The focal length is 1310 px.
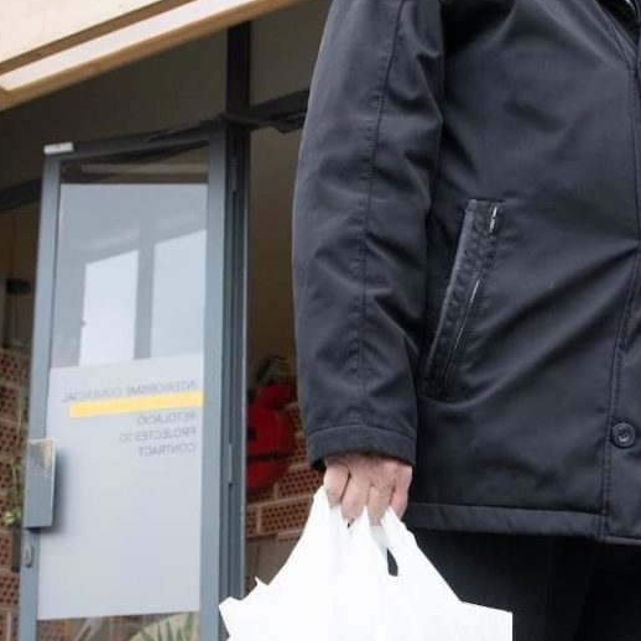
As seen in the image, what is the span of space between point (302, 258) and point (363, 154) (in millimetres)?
145

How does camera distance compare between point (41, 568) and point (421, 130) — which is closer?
point (421, 130)

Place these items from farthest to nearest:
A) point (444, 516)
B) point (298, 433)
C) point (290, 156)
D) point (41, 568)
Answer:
point (298, 433) > point (290, 156) > point (41, 568) > point (444, 516)

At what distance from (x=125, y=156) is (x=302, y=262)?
371cm

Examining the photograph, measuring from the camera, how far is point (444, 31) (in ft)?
5.63

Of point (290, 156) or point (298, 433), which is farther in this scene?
point (298, 433)

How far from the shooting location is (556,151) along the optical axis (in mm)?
1617

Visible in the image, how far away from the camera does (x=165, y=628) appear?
4580 mm

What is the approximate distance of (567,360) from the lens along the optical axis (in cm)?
155

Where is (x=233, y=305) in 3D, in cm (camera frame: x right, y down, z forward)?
(-32, -5, 484)

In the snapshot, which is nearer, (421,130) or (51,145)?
(421,130)

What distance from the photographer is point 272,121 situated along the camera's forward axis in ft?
16.8

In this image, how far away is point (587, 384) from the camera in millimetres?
1547

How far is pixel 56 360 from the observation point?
5051 millimetres

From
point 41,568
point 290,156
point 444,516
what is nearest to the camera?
point 444,516

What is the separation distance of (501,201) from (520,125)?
0.11m

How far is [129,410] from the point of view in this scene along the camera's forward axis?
4.86 metres

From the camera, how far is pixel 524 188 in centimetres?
161

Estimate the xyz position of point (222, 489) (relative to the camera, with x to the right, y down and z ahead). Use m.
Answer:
(-0.34, 0.59, 4.57)

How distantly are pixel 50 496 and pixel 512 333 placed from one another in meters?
3.50

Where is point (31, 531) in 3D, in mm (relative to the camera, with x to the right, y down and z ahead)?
(-1053, 772, 4807)

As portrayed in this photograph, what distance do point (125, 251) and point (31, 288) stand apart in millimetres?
802

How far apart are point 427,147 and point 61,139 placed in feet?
14.6
